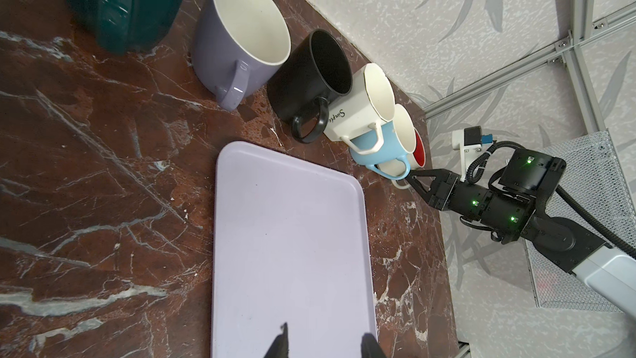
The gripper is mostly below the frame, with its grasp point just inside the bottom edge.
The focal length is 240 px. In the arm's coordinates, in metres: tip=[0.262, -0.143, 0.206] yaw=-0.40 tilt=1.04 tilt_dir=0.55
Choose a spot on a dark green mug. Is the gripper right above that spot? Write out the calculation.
Dark green mug: at (139, 15)
Going straight down, the gripper lands at: (181, 315)
Offset right in the image ≈ -0.085 m
Offset up in the image ≈ 0.213 m
Image right, in the arm's axes = (cos(yaw), sin(yaw)) = (cos(-0.40), sin(-0.40)) = (0.921, -0.389)
Image up, in the arm's axes = (-sin(yaw), cos(yaw)) = (0.389, 0.921)
Move = offset right × image right + offset up × image up = -0.085 × (0.921, -0.389) + 0.213 × (0.389, 0.921) = (0.005, 0.229) m
Goal = tip + move = (0.262, -0.143) + (0.005, 0.229) = (0.267, 0.086) m
Distance to move = √(0.005² + 0.229²) = 0.229 m
Lined up (within 0.02 m)? 0.229 ≥ 0.02, so no
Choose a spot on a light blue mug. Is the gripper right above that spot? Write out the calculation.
Light blue mug: at (403, 126)
Going straight down, the gripper lands at: (181, 315)
Offset right in the image ≈ 0.295 m
Offset up in the image ≈ 0.297 m
Image right, in the arm's axes = (cos(yaw), sin(yaw)) = (cos(-0.40), sin(-0.40)) = (0.921, -0.389)
Image up, in the arm's axes = (-sin(yaw), cos(yaw)) = (0.389, 0.921)
Move = offset right × image right + offset up × image up = 0.295 × (0.921, -0.389) + 0.297 × (0.389, 0.921) = (0.387, 0.159) m
Goal = tip + move = (0.262, -0.143) + (0.387, 0.159) = (0.649, 0.016) m
Distance to move = √(0.387² + 0.159²) = 0.418 m
Lined up (within 0.02 m)? 0.418 ≥ 0.02, so no
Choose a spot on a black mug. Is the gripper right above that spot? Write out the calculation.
Black mug: at (313, 78)
Going straight down, the gripper lands at: (181, 315)
Offset right in the image ≈ 0.078 m
Offset up in the image ≈ 0.252 m
Image right, in the arm's axes = (cos(yaw), sin(yaw)) = (cos(-0.40), sin(-0.40)) = (0.921, -0.389)
Image up, in the arm's axes = (-sin(yaw), cos(yaw)) = (0.389, 0.921)
Move = offset right × image right + offset up × image up = 0.078 × (0.921, -0.389) + 0.252 × (0.389, 0.921) = (0.170, 0.202) m
Goal = tip + move = (0.262, -0.143) + (0.170, 0.202) = (0.432, 0.059) m
Distance to move = √(0.170² + 0.202²) = 0.264 m
Lined up (within 0.02 m)? 0.264 ≥ 0.02, so no
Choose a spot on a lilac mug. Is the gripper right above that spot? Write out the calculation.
Lilac mug: at (224, 56)
Going straight down, the gripper lands at: (181, 315)
Offset right in the image ≈ -0.019 m (as if seen from straight overhead; perspective puts the point's pixel right of the landing spot)
Offset up in the image ≈ 0.227 m
Image right, in the arm's axes = (cos(yaw), sin(yaw)) = (cos(-0.40), sin(-0.40)) = (0.921, -0.389)
Image up, in the arm's axes = (-sin(yaw), cos(yaw)) = (0.389, 0.921)
Move = offset right × image right + offset up × image up = -0.019 × (0.921, -0.389) + 0.227 × (0.389, 0.921) = (0.071, 0.216) m
Goal = tip + move = (0.262, -0.143) + (0.071, 0.216) = (0.333, 0.073) m
Distance to move = √(0.071² + 0.216²) = 0.227 m
Lined up (within 0.02 m)? 0.227 ≥ 0.02, so no
